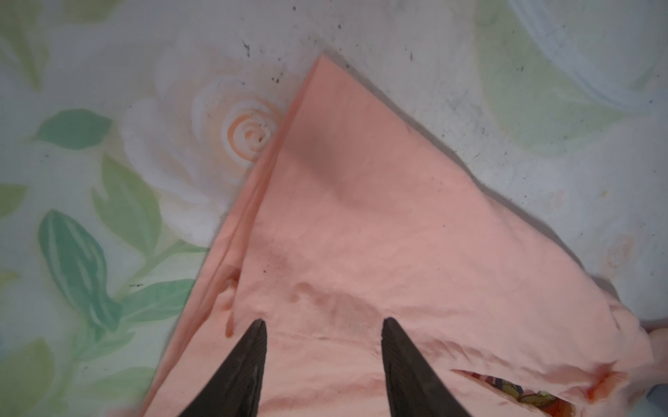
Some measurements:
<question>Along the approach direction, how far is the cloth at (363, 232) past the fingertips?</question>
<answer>6.5 cm forward.</answer>
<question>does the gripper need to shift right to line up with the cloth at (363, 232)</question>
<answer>Yep.</answer>
